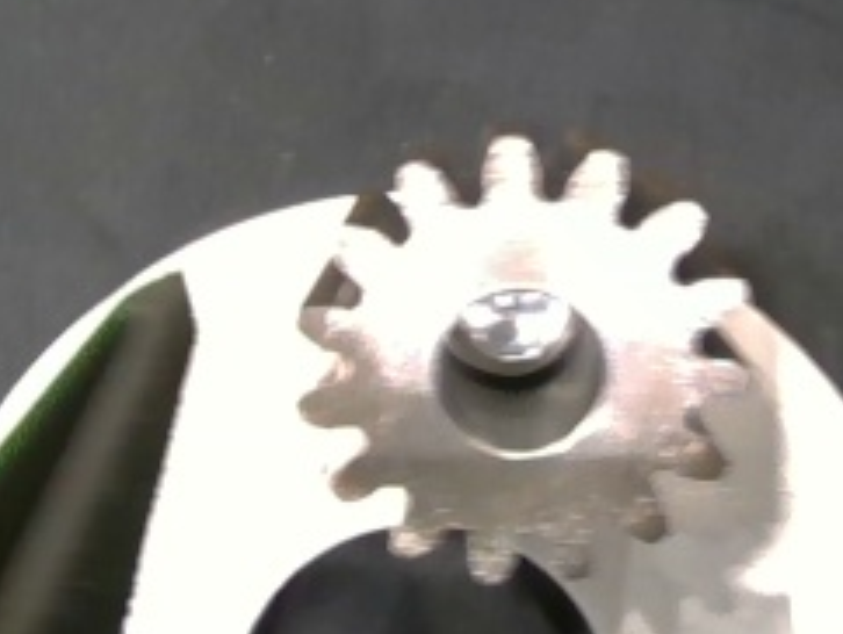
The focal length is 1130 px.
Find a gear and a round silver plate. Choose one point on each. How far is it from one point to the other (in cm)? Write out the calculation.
Gear: pixel (489, 437), depth ~ 11.4 cm
Round silver plate: pixel (761, 614), depth ~ 14.4 cm
Difference across the image ~ 4.3 cm
Depth difference = 14.4 - 11.4 = 3.0 cm
Straight-line distance = sqrt(difference across the image**2 + depth difference**2) = sqrt(4.3**2 + 3.0**2) = 5.2 cm
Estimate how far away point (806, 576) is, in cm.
14.4
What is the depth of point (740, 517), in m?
0.144
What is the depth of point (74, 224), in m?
0.156
